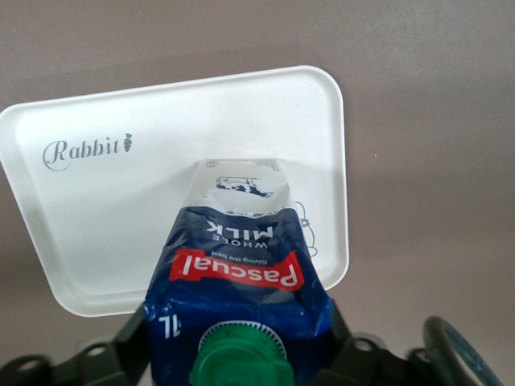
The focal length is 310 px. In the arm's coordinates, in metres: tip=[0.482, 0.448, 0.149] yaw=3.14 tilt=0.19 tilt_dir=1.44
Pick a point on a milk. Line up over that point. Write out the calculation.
Milk: pixel (240, 290)
Spot straight below the gripper: (250, 210)
Gap right in the image ~ 0.004 m
Gap up in the image ~ 0.039 m, ignoring height (the point only appears below the landing spot because of the viewpoint)
Image right, in the arm's axes = (cos(yaw), sin(yaw)) = (cos(3.14), sin(3.14)) = (-1.000, 0.002)
Image up, in the arm's axes = (-sin(yaw), cos(yaw)) = (-0.002, -1.000)
Move = gap right * image right + gap up * image up = 0.004 * (-1.000, 0.002) + 0.039 * (-0.002, -1.000) = (-0.004, -0.039) m
Target = tip + move = (0.482, 0.448) + (-0.004, -0.039) = (0.478, 0.409) m
Distance to move = sqrt((-0.004)**2 + (-0.039)**2) = 0.039 m
Already lined up (within 0.02 m)? 0.039 >= 0.02, so no
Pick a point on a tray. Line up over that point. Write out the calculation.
Tray: pixel (105, 209)
Spot straight below the gripper: (250, 210)
Gap right in the image ~ -0.138 m
Gap up in the image ~ 0.005 m
Image right, in the arm's axes = (cos(yaw), sin(yaw)) = (cos(3.14), sin(3.14)) = (-1.000, 0.002)
Image up, in the arm's axes = (-sin(yaw), cos(yaw)) = (-0.002, -1.000)
Move = gap right * image right + gap up * image up = -0.138 * (-1.000, 0.002) + 0.005 * (-0.002, -1.000) = (0.138, -0.005) m
Target = tip + move = (0.482, 0.448) + (0.138, -0.005) = (0.620, 0.443) m
Distance to move = sqrt(0.138**2 + (-0.005)**2) = 0.138 m
Already lined up (within 0.02 m)? 0.138 >= 0.02, so no
